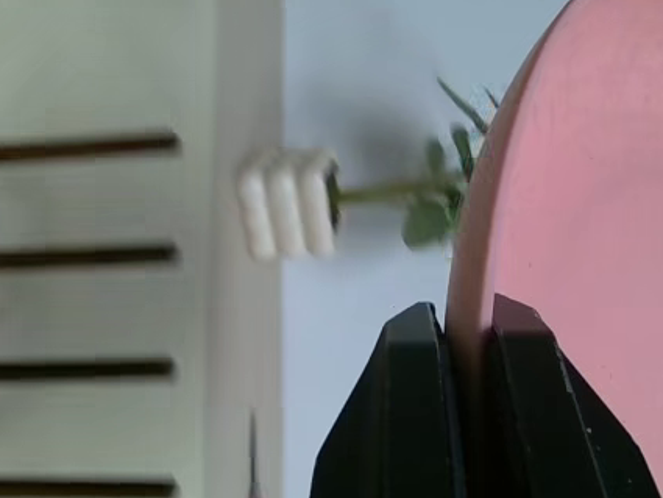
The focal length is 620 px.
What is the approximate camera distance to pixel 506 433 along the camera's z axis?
0.211 ft

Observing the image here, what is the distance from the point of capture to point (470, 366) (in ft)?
0.249

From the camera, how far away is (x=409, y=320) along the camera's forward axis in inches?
3.27

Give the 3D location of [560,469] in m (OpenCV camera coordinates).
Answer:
(0.023, 0.022, 0.060)

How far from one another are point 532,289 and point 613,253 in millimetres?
32

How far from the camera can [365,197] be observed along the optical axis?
2.010ft

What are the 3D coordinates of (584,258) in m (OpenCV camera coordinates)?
(0.054, 0.002, 0.128)

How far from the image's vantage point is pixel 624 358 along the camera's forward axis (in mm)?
127

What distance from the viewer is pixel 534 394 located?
0.067 m

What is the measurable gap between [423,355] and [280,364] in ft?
1.995

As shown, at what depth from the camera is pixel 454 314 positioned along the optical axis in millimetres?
82

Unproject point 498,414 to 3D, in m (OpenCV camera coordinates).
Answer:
(0.019, 0.019, 0.067)

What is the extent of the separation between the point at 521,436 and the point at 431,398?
0.035 feet

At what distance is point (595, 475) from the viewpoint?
0.197 feet

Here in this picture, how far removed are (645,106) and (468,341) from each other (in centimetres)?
10.1

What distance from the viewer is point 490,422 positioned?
0.070 meters

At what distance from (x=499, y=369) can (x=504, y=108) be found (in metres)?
0.045
